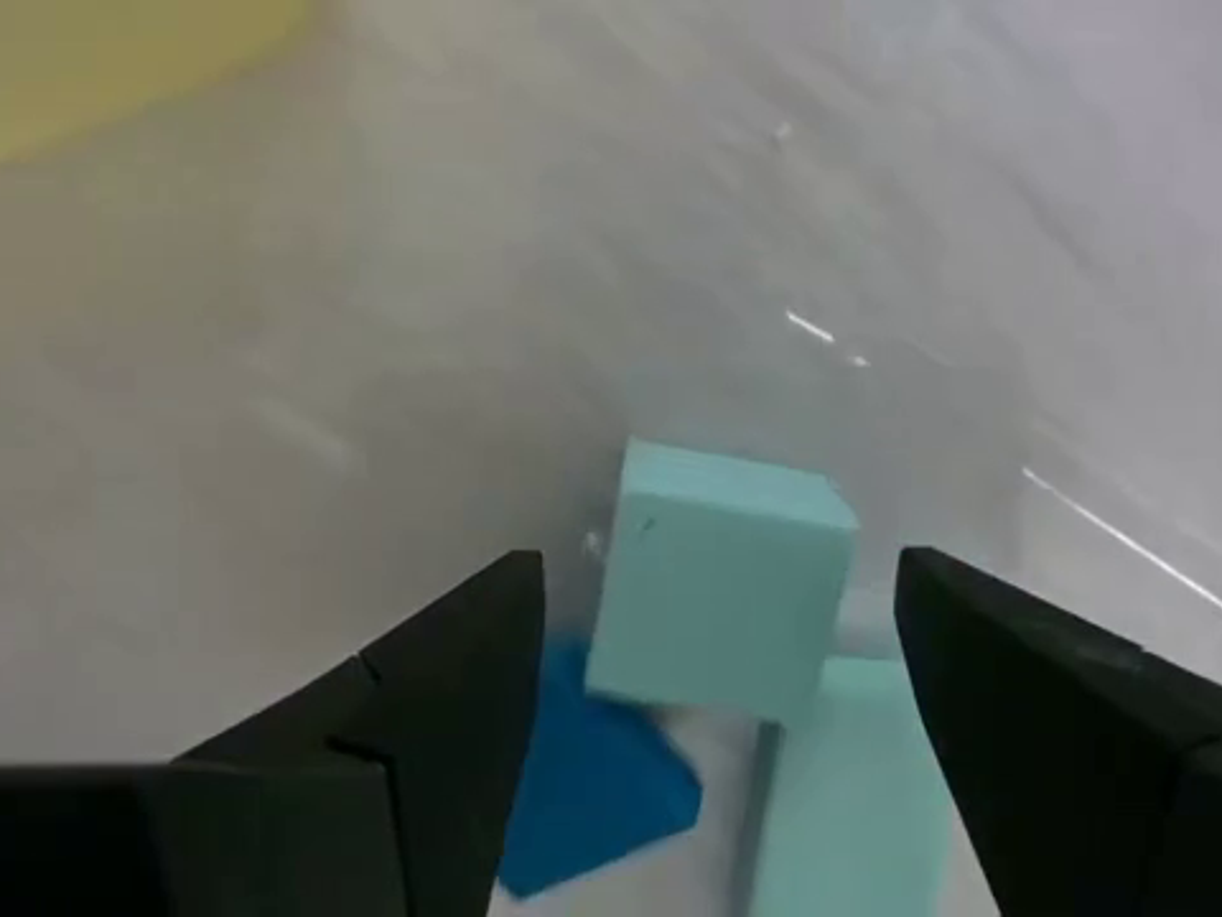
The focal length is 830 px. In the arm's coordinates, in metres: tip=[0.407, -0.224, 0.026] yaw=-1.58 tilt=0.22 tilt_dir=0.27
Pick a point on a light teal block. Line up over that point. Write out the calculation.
Light teal block: at (719, 599)
Going straight down, the gripper lands at: (742, 591)
Gap right in the image ≈ -0.004 m
Gap up in the image ≈ -0.001 m
Image right, in the arm's axes = (cos(yaw), sin(yaw)) = (cos(-1.58), sin(-1.58)) = (-0.009, -1.000)
Image up, in the arm's axes = (-sin(yaw), cos(yaw)) = (1.000, -0.009)
Move = gap right × image right + gap up × image up = -0.004 × (-0.009, -1.000) + (-0.001) × (1.000, -0.009) = (-0.001, 0.004) m
New position = tip + move = (0.407, -0.224) + (-0.001, 0.004) = (0.406, -0.220) m
Length of the move = √((-0.001)² + 0.004²) = 0.004 m
Already lined up (within 0.02 m)? 0.004 < 0.02, so yes
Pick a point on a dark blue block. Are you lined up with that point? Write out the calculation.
Dark blue block: at (594, 780)
Going straight down, the gripper lands at: (742, 591)
Gap right in the image ≈ -0.022 m
Gap up in the image ≈ -0.032 m
Image right, in the arm's axes = (cos(yaw), sin(yaw)) = (cos(-1.58), sin(-1.58)) = (-0.009, -1.000)
Image up, in the arm's axes = (-sin(yaw), cos(yaw)) = (1.000, -0.009)
Move = gap right × image right + gap up × image up = -0.022 × (-0.009, -1.000) + (-0.032) × (1.000, -0.009) = (-0.032, 0.022) m
New position = tip + move = (0.407, -0.224) + (-0.032, 0.022) = (0.375, -0.202) m
Length of the move = √((-0.032)² + 0.022²) = 0.039 m
Lined up (within 0.02 m)? 0.039 ≥ 0.02, so no
